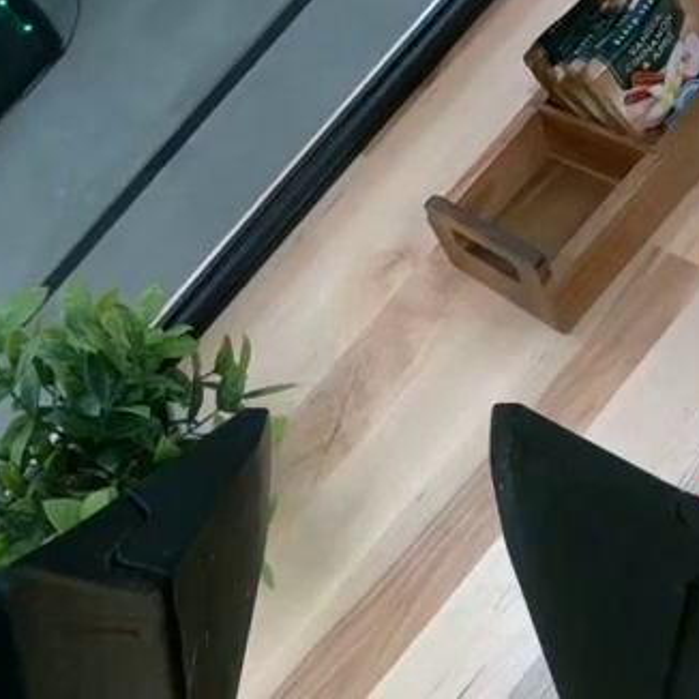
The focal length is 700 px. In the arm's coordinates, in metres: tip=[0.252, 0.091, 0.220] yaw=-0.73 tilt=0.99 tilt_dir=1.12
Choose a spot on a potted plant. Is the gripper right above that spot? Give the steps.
Potted plant: at (95, 399)
Where the gripper would land: (564, 646)
Offset right in the image: about -0.161 m
Offset up in the image: about 0.090 m
Image right, in the arm's axes = (cos(yaw), sin(yaw)) = (cos(-0.73), sin(-0.73)) = (0.745, -0.667)
Image up, in the arm's axes = (-sin(yaw), cos(yaw)) = (0.667, 0.745)
Move = offset right * image right + offset up * image up = -0.161 * (0.745, -0.667) + 0.090 * (0.667, 0.745) = (-0.060, 0.174) m
New position = tip + move = (0.252, 0.091) + (-0.060, 0.174) = (0.192, 0.265) m
Length of the move = sqrt((-0.060)^2 + 0.174^2) = 0.184 m
Lined up (within 0.02 m)? 0.184 >= 0.02, so no
